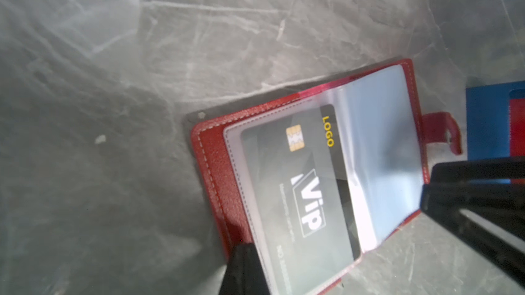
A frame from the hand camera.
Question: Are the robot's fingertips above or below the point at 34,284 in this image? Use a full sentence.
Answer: In the image, the robot's fingertips are above the point at 34,284.

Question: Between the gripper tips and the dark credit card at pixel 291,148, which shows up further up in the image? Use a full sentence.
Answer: The dark credit card at pixel 291,148 is further up in the image.

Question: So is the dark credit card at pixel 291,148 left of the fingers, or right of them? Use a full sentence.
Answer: To center on the dark credit card at pixel 291,148, the arm must translate right.

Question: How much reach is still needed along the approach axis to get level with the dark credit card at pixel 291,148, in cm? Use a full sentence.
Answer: The approach depth from the fingertips to the dark credit card at pixel 291,148 is about 3.1 cm.

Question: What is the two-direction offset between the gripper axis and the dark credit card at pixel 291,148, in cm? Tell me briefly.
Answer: Move 2.4 cm right and 3.5 cm up.

